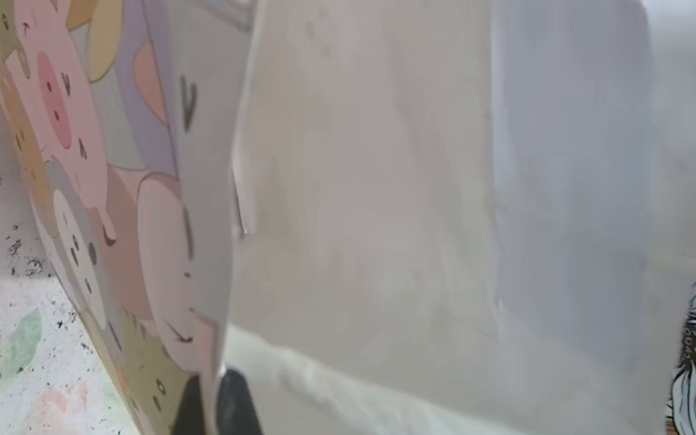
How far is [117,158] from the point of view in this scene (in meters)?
0.107

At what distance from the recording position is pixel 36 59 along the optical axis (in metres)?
0.135

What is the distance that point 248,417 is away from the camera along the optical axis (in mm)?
87

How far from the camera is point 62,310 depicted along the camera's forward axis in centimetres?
29.2

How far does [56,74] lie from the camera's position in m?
0.124

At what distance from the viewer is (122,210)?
113 mm

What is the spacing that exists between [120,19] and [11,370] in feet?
0.831

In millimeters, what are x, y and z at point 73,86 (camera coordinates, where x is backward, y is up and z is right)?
(-116, 30, -68)

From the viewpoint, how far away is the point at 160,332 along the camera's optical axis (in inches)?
4.41

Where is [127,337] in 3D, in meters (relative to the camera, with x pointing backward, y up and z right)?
(-0.132, -0.029, -0.057)

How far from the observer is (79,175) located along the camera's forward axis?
0.132 meters

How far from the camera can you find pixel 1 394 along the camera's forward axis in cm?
26.2

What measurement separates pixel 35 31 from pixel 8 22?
1.37 inches

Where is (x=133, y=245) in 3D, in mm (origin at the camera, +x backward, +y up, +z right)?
(-114, -6, -49)
